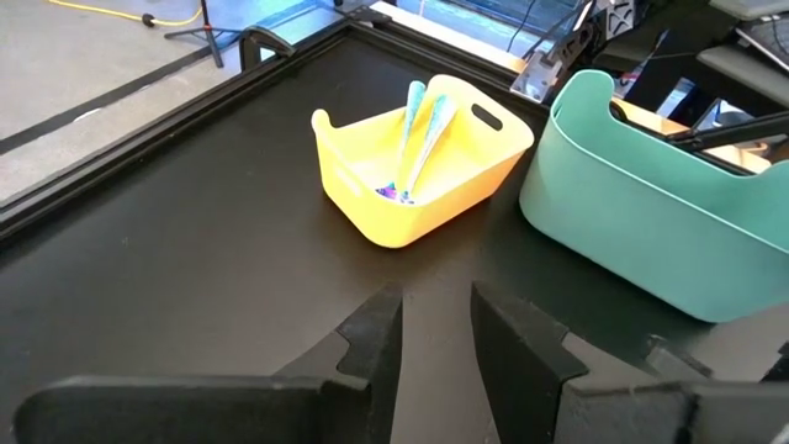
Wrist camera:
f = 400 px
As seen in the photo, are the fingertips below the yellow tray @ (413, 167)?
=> yes
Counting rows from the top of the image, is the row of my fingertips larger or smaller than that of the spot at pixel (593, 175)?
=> larger
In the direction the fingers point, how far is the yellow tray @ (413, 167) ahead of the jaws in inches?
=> ~13.1 in
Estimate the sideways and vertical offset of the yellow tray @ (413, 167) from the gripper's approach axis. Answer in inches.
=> right 0.2 in, down 1.3 in
